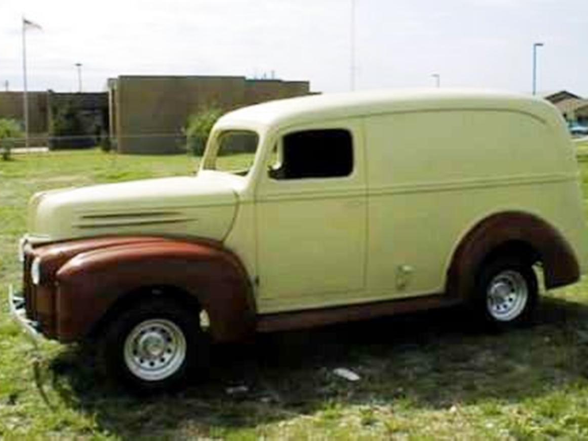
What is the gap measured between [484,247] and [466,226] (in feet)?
0.70

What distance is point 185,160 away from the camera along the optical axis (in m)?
36.0

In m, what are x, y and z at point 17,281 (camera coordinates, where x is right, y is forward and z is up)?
(-2.92, 9.63, -0.64)

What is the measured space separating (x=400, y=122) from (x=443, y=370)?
71.8 inches

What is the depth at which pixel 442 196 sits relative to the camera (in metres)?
6.87

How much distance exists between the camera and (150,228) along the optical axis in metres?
6.12

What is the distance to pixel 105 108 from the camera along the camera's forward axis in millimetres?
60323

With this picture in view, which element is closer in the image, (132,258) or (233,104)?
(132,258)

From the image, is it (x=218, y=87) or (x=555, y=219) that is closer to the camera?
(x=555, y=219)

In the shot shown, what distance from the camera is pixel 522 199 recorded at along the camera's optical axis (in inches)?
282

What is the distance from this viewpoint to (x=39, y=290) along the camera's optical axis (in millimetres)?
5752

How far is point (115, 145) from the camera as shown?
47914 millimetres

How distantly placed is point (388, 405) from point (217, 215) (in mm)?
1730

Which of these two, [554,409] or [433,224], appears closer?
[554,409]

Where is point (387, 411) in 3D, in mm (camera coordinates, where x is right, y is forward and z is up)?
(561, 5440, -1146)

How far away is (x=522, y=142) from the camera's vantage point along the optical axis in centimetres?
716

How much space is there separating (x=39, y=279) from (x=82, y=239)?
1.40ft

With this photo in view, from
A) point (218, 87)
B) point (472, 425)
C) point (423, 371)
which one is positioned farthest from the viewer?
point (218, 87)

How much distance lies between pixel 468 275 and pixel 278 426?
2.33 m

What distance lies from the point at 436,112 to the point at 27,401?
3541 mm

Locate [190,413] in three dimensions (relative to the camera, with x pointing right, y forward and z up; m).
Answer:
(-0.62, 5.51, -1.17)

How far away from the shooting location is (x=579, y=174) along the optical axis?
7.69m

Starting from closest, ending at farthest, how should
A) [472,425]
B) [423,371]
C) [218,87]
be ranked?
[472,425]
[423,371]
[218,87]
